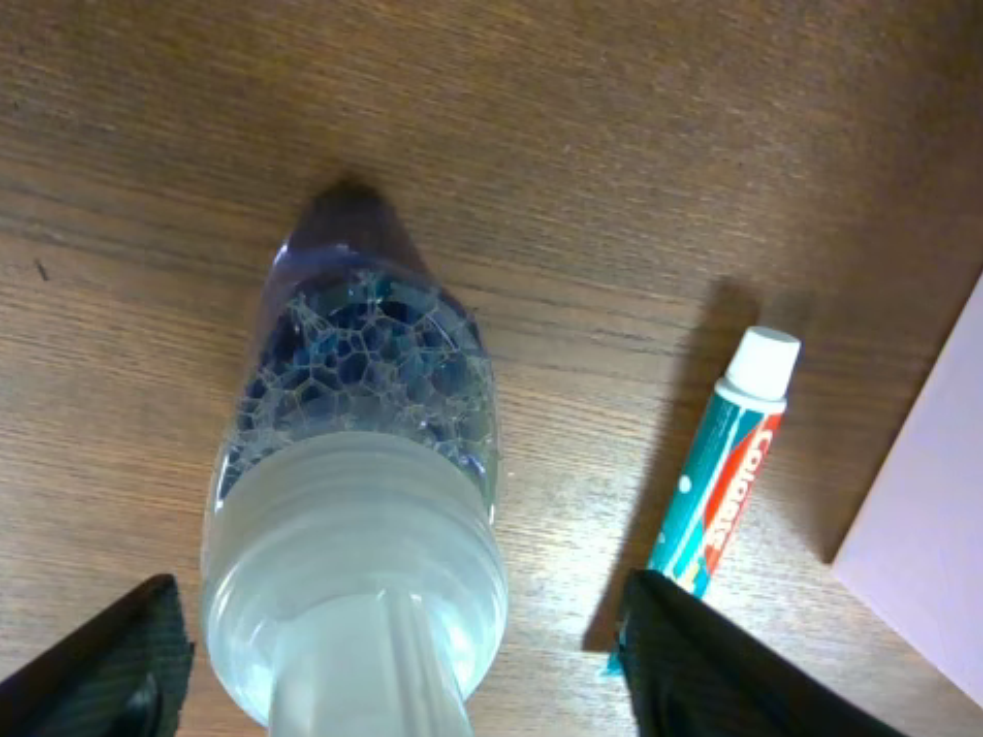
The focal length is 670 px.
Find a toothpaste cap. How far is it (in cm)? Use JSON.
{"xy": [760, 372], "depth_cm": 20.9}
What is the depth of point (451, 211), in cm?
19.3
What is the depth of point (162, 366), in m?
0.20
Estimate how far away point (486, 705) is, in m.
0.27
